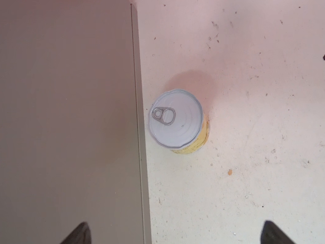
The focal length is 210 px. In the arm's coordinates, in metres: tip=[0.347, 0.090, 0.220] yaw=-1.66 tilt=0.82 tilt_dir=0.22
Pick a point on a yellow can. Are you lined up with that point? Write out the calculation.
Yellow can: at (177, 119)
Where the gripper would land, going straight down: (216, 199)
Offset right in the picture: about -0.039 m
Offset up in the picture: about 0.094 m
Picture right, in the arm's axes = (cos(yaw), sin(yaw)) = (cos(-1.66), sin(-1.66)) = (-0.089, -0.996)
Picture up, in the arm's axes = (-sin(yaw), cos(yaw)) = (0.996, -0.089)
Move = offset right * picture right + offset up * picture up = -0.039 * (-0.089, -0.996) + 0.094 * (0.996, -0.089) = (0.097, 0.030) m
New position = tip + move = (0.347, 0.090) + (0.097, 0.030) = (0.444, 0.120) m
Length of the move = sqrt(0.097^2 + 0.030^2) = 0.102 m
Lined up (within 0.02 m)? 0.102 >= 0.02, so no
